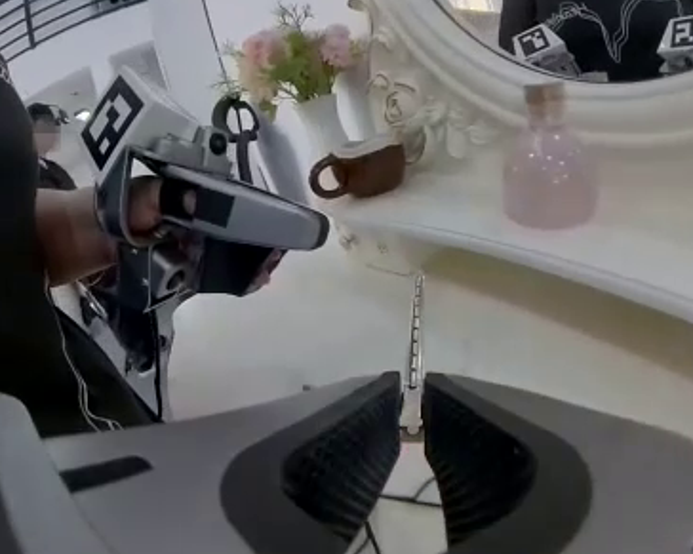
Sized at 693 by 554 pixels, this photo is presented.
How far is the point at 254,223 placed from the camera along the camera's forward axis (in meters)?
0.168

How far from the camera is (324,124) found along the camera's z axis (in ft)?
1.444

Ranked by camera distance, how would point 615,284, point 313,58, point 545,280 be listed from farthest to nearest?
point 313,58
point 545,280
point 615,284

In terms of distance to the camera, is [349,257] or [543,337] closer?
[543,337]

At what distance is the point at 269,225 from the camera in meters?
0.169

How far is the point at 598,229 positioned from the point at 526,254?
62 mm

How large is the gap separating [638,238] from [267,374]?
1.140 feet

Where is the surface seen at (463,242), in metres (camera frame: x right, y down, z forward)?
(0.093, -0.027, 0.215)

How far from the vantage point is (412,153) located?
0.354m

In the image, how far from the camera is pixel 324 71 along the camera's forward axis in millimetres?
391

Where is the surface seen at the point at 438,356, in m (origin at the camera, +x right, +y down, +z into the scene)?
(0.078, 0.072, 0.241)

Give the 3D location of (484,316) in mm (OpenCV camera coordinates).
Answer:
(130, 41, 254)

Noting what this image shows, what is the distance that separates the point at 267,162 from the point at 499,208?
119.7 centimetres

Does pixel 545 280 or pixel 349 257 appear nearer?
pixel 545 280

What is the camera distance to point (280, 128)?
878 mm

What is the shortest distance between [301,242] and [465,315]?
0.587 ft

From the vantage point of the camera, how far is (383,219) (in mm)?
297

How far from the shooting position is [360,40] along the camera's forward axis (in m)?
0.332

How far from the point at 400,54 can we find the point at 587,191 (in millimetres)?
272

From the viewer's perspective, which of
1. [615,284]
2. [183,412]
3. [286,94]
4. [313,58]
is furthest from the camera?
[286,94]

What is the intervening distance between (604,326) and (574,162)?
145mm

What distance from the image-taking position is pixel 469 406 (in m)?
0.080

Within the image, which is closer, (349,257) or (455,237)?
(455,237)
